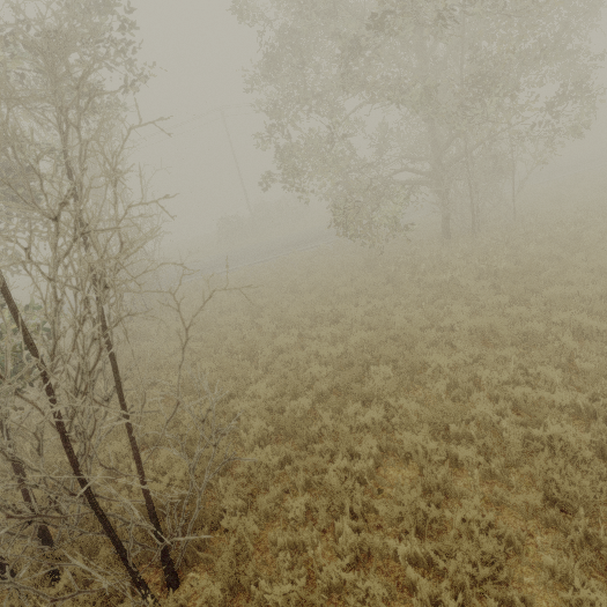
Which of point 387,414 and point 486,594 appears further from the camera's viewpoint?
point 387,414

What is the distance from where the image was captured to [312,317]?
12330 mm

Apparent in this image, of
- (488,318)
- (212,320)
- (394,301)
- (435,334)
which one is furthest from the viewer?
(212,320)

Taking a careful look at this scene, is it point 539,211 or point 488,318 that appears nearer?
point 488,318

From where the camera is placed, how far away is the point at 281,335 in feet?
35.5

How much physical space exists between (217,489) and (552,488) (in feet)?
16.2

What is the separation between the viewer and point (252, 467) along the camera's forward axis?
6236 millimetres

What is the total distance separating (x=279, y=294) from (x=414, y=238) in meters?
7.38

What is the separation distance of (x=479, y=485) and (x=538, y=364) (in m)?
2.68

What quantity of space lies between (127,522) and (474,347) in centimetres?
709

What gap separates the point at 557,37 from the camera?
13.6 m

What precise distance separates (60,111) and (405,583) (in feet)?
25.1

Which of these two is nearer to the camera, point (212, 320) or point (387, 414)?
point (387, 414)

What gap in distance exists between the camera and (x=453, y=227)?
1881 centimetres

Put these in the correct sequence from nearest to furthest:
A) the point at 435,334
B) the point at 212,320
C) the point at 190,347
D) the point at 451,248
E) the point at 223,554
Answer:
the point at 223,554 → the point at 435,334 → the point at 190,347 → the point at 212,320 → the point at 451,248

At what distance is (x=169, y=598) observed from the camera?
15.9 feet

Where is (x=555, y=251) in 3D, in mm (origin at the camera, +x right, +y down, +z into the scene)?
(8142, -1710, 12227)

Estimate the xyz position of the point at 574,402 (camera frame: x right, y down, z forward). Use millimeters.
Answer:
(4388, 1602, 6276)

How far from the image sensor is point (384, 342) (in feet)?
30.1

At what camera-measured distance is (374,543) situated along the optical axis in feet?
15.9

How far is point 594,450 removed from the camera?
16.7 ft

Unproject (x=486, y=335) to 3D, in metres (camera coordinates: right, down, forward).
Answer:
(4.20, 0.73, 8.74)
